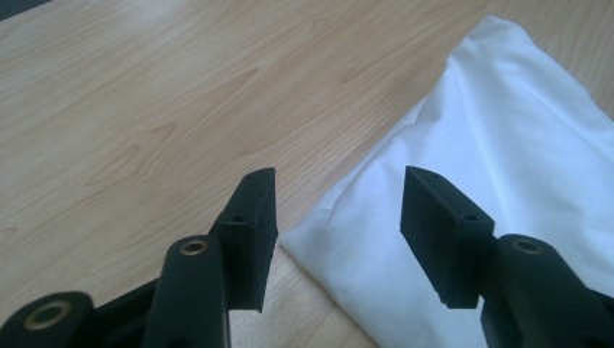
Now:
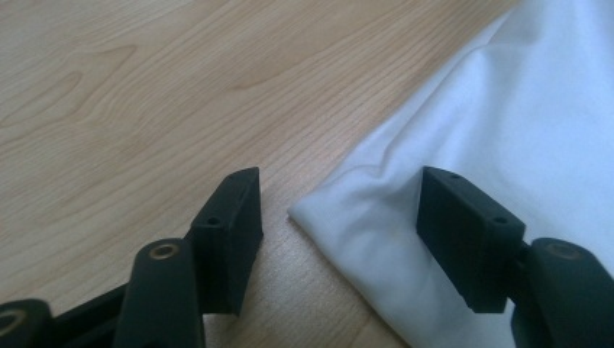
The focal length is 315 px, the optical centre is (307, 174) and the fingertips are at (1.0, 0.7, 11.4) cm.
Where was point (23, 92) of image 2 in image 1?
[101, 160]
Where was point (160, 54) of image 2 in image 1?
[192, 129]
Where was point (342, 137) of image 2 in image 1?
[318, 186]
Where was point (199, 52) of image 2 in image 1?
[219, 127]
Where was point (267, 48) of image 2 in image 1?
[266, 123]
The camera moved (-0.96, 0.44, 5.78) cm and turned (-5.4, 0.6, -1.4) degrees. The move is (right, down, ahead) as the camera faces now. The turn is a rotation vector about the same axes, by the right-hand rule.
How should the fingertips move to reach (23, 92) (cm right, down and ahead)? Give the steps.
Same point in image 1: (101, 160)
Lens distortion: small
Without the rotation = (101, 160) rotated by (5.4, -0.6, 1.4) degrees = (95, 125)
Parallax in x = 95 − 23 = 72 px
Pixels from centre = 95 − 307 = -212 px
Depth = (focal length × move right − pixels from centre × move ahead) / parallax = (315 × (-0.96) − (-212) × 5.78) / 72 = (-302.4 − (-1225.36)) / 72 = 922.96 / 72 = 12.8 cm
Right of the camera = (x − centre x) × depth / focal length = (23 − 307) × 12.8 / 315 = -11.5 cm
Down from the camera = (y − centre y) × depth / focal length = (92 − 174) × 12.8 / 315 = -3.3 cm
Offset = (right, down, depth) − fingertips = (-11.5, -3.3, 12.8) − (1.0, 0.7, 11.4) = (-12.5, -4.0, 1.4) cm
Is that point where the fingertips would close? no
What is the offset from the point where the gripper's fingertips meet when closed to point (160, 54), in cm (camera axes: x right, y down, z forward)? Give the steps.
Same point in image 1: (192, 129)
Lens distortion: small
Without the rotation = (192, 129) rotated by (5.4, -0.6, 1.4) degrees = (188, 95)
Parallax in y = 95 − 54 = 41 px
Pixels from centre = 95 − 174 = -79 px
Depth = (focal length × move down − pixels from centre × move ahead) / parallax = (315 × 0.44 − (-79) × 5.78) / 41 = (138.6 − (-456.62)) / 41 = 595.22 / 41 = 14.5 cm
Right of the camera = (x − centre x) × depth / focal length = (160 − 307) × 14.5 / 315 = -6.8 cm
Down from the camera = (y − centre y) × depth / focal length = (54 − 174) × 14.5 / 315 = -5.5 cm
Offset = (right, down, depth) − fingertips = (-6.8, -5.5, 14.5) − (1.0, 0.7, 11.4) = (-7.8, -6.2, 3.1) cm
Is that point where the fingertips would close? no
